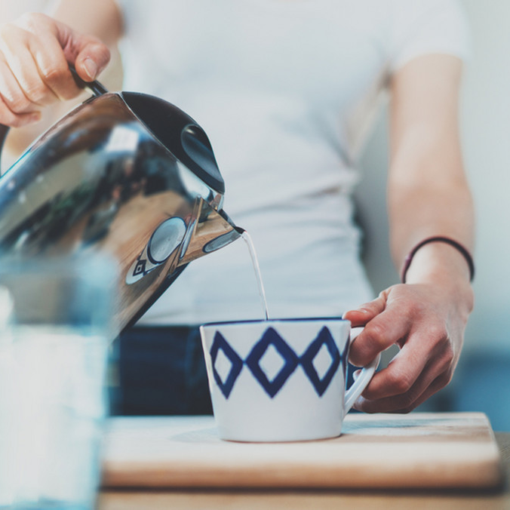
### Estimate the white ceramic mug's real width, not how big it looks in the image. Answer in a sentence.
My estimate is 0.101 m.

